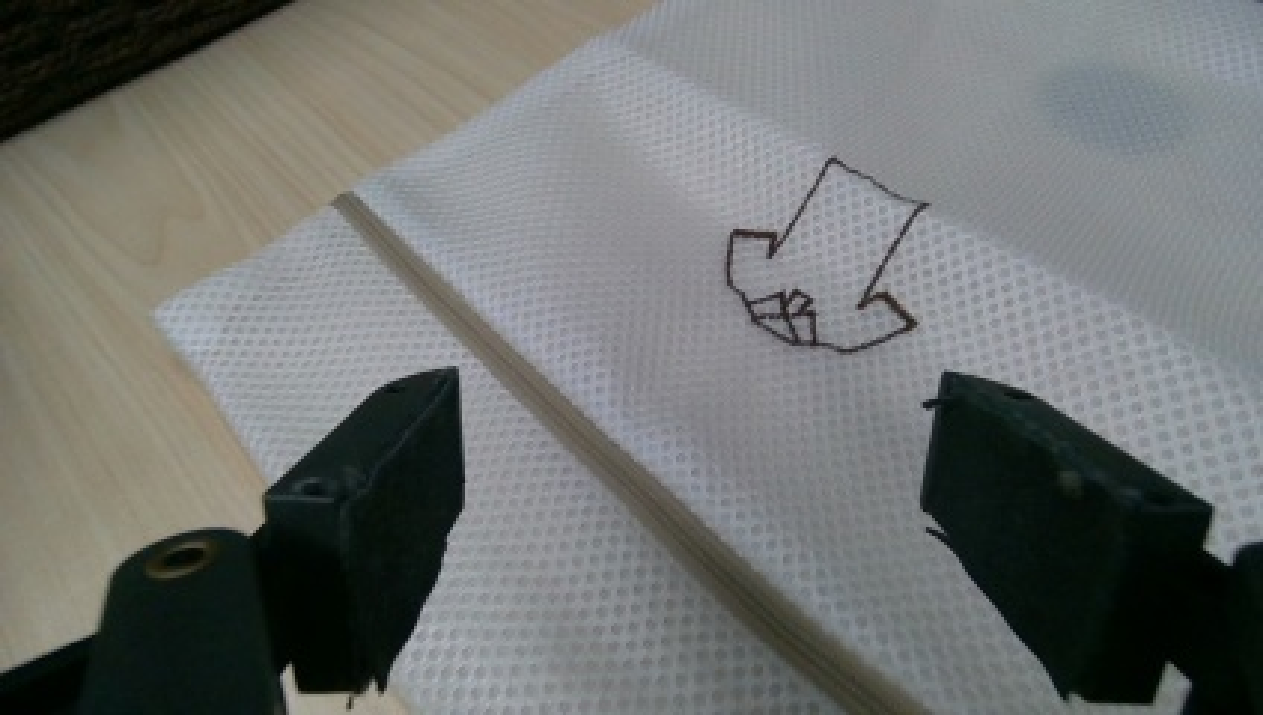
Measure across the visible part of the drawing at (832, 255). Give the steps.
Physical size ≈ 5.0 cm
Opposite edges: (727, 245), (890, 261)
Apparent size = √((890 - 727)² + (261 - 245)²) = 164 px
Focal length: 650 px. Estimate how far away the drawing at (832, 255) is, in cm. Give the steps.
Distance from the camera = focal length × physical size / apparent size = 650 × 5.0 / 164 = 19.8 cm
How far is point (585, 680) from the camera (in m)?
0.14
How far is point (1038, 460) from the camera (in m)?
0.08
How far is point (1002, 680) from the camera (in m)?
0.13
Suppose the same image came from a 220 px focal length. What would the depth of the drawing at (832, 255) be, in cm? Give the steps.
Distance from the camera = focal length × physical size / apparent size = 220 × 5.0 / 164 = 6.7 cm
